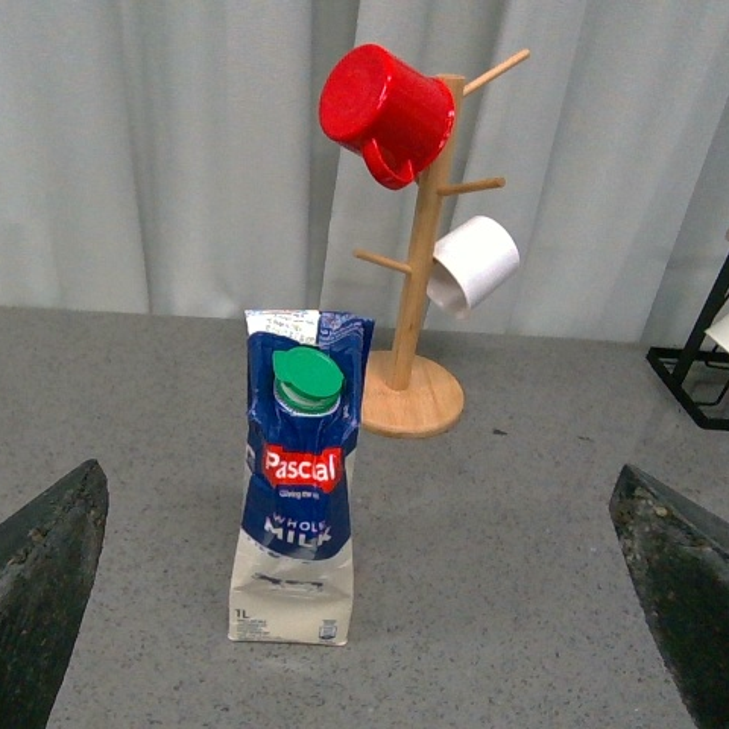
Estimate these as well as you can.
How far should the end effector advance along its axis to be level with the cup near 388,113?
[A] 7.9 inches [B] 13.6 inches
[B]
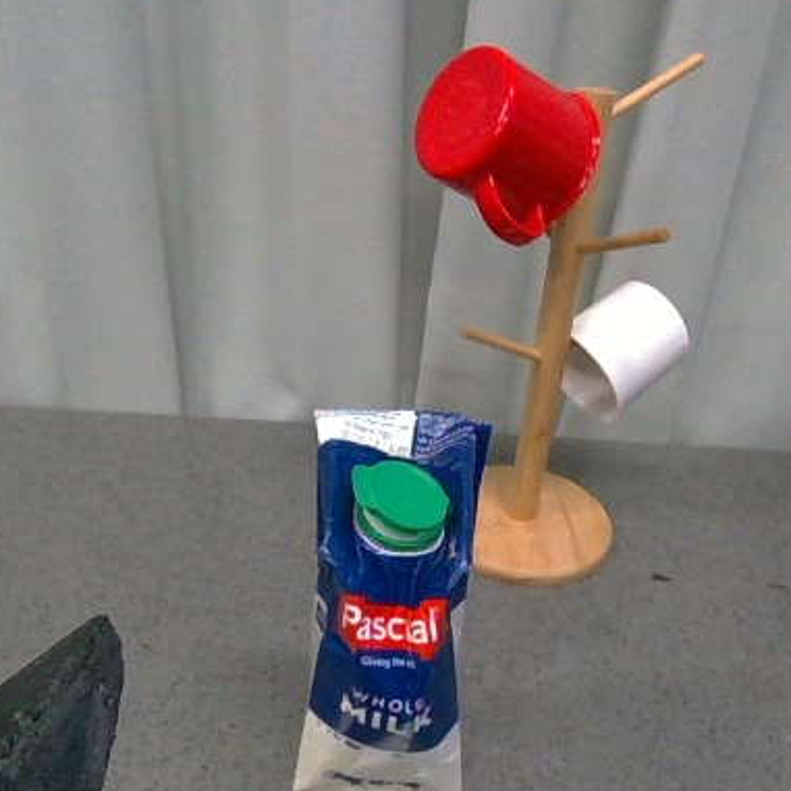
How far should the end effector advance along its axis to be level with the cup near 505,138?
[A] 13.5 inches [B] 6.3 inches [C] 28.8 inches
[A]
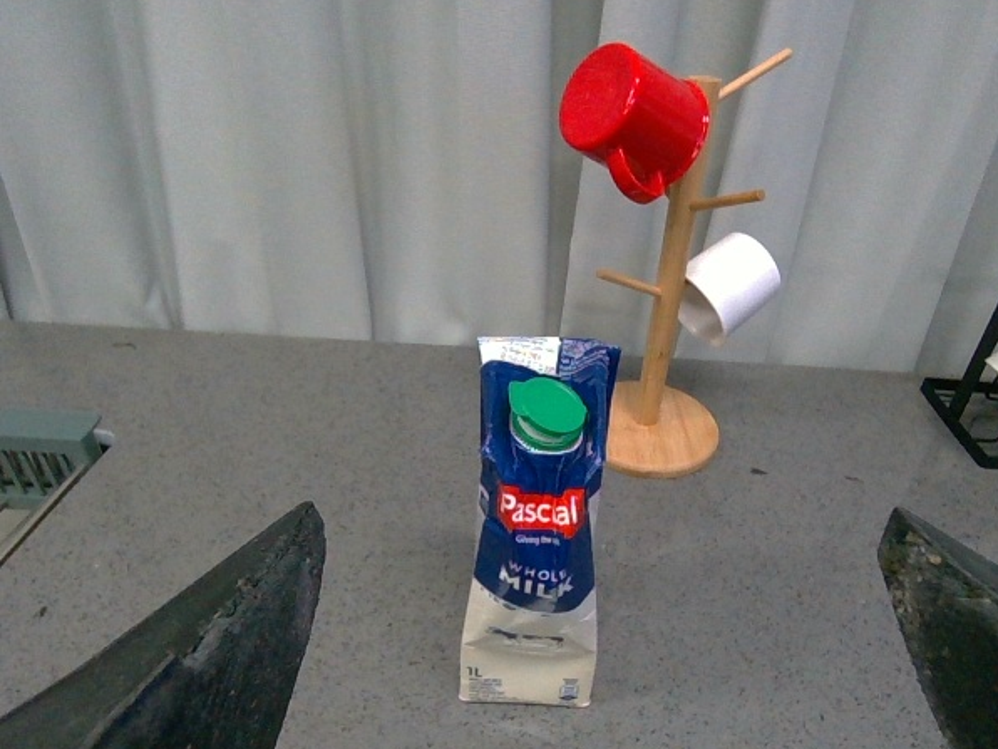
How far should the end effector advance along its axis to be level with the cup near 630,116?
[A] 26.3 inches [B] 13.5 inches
[B]
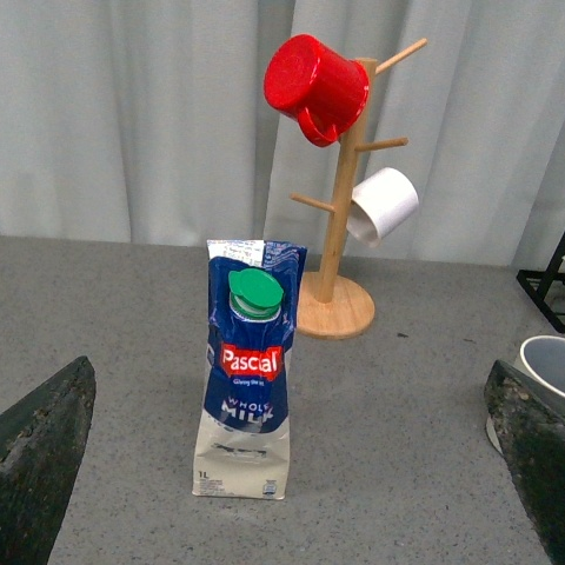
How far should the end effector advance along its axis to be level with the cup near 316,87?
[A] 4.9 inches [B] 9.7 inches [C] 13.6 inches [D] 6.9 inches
[C]
